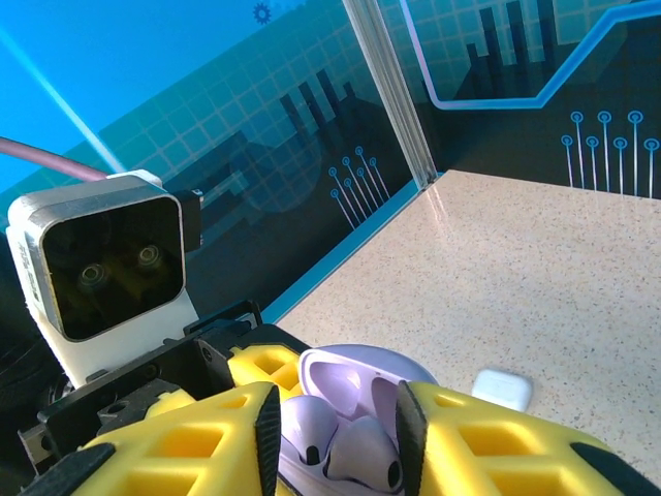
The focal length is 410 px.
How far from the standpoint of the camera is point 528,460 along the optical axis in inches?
2.25

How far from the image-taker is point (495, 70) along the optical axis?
2.069 feet

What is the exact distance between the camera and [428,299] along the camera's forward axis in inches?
24.06

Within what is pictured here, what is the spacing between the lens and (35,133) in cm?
53.5

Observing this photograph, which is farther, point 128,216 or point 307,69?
point 307,69

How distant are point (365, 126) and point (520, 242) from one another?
1.251 ft

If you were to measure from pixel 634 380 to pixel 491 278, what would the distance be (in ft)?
0.712

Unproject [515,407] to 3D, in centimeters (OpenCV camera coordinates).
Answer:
(19.2, 16.2, 41.8)

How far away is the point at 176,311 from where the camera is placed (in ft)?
0.539

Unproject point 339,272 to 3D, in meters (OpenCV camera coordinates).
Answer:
(0.014, 0.038, 0.763)

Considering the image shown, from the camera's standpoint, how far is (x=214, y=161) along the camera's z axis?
0.673m

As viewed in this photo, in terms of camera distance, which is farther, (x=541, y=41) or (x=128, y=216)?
(x=541, y=41)

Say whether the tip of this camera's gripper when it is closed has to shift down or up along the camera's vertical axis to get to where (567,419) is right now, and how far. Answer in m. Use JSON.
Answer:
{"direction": "down", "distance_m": 0.134}

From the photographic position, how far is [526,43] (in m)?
0.567

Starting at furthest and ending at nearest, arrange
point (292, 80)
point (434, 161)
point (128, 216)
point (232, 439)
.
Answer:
point (434, 161) → point (292, 80) → point (128, 216) → point (232, 439)

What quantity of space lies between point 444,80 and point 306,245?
0.399 m

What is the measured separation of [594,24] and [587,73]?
6.2 cm

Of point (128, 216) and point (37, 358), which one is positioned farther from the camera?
point (37, 358)

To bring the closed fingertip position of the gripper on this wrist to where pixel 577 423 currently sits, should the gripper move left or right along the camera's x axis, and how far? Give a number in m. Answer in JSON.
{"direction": "right", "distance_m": 0.243}

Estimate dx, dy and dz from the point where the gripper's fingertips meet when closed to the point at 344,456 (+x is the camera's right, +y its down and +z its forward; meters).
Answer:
(0.002, 0.014, 0.002)

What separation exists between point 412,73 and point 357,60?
0.108 m

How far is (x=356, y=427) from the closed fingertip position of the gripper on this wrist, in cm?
1.3

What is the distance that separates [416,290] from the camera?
2.085 ft

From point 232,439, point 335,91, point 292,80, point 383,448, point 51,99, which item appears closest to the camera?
point 232,439

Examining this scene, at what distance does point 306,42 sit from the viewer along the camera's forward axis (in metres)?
0.704

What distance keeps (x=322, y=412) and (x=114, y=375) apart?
0.080 m

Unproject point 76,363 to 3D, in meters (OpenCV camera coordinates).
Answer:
(-0.090, 0.039, 0.141)
